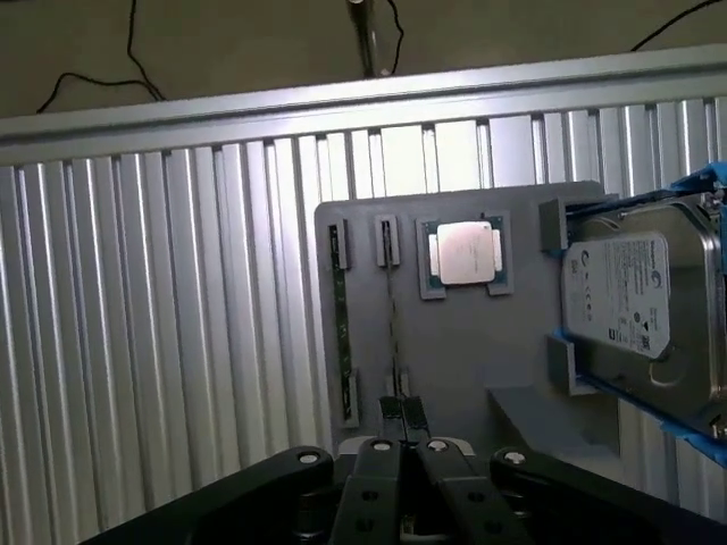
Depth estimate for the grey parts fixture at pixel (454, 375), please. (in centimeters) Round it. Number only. 32
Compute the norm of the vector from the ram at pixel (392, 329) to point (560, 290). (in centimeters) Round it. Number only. 12
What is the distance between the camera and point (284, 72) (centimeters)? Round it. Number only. 115
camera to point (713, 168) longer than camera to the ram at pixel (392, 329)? no
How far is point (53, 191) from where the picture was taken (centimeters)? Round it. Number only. 35
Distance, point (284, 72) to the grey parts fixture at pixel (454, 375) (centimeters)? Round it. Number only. 106
